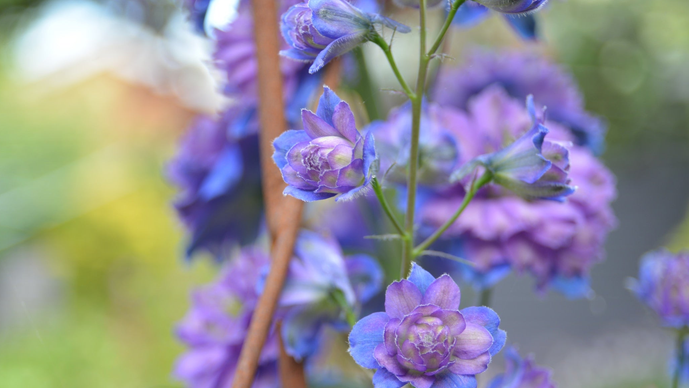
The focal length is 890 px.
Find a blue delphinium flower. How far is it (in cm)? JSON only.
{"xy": [520, 86], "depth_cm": 29.8}
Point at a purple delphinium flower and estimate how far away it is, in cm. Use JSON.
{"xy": [518, 219], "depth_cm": 24.1}
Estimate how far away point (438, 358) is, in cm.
17.6
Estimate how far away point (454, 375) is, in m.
0.177
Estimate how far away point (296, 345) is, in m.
0.212
